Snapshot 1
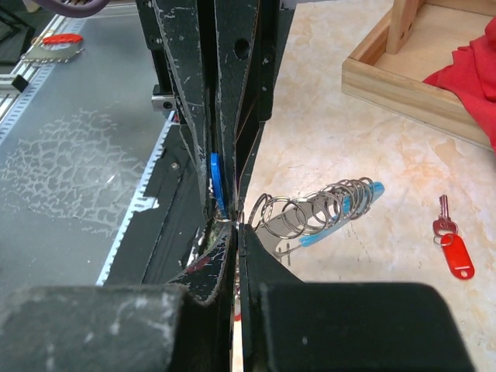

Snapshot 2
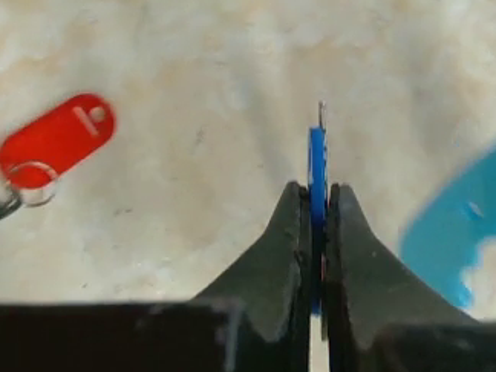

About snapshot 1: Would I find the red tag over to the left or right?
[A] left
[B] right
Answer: B
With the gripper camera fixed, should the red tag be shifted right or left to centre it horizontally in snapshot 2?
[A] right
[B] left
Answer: A
